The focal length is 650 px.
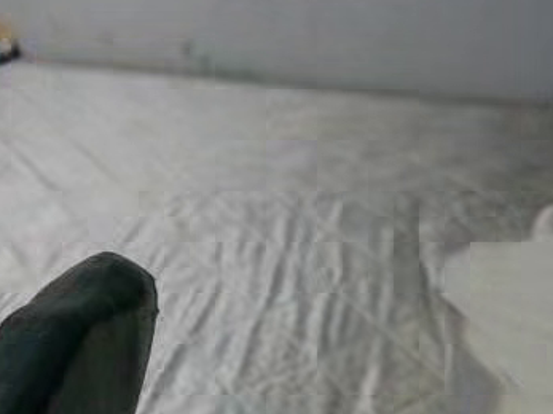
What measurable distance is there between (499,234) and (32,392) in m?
0.88

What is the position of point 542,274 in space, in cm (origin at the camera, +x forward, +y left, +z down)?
(54.8, -23.2, 5.9)

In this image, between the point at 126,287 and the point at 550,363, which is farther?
the point at 550,363

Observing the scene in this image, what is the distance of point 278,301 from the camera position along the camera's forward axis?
74.1 centimetres

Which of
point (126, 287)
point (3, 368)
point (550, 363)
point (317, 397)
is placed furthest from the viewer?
point (317, 397)

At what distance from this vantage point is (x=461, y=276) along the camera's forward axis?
0.63m

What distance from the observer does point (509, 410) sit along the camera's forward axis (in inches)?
16.90

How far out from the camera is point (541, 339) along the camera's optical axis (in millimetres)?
476

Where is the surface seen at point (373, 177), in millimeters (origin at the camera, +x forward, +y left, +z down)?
(1035, -156, -46)

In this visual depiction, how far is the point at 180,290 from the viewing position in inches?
29.80

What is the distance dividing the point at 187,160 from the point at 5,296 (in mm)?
417

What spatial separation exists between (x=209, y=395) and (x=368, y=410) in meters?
0.15

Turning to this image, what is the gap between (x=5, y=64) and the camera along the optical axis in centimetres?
152.5

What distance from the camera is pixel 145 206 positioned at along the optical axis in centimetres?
93.9

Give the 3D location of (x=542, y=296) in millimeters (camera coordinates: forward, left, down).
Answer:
(521, -221, 74)

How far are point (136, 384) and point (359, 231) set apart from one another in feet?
2.62

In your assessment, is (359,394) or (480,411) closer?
(480,411)

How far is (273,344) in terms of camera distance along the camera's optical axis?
0.67 meters

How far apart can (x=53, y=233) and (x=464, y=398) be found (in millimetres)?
588

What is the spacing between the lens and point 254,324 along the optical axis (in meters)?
0.70

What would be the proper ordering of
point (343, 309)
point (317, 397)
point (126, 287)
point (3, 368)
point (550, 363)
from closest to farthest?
point (3, 368)
point (126, 287)
point (550, 363)
point (317, 397)
point (343, 309)

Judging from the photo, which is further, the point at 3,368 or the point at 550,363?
the point at 550,363

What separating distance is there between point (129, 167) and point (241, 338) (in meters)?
0.46
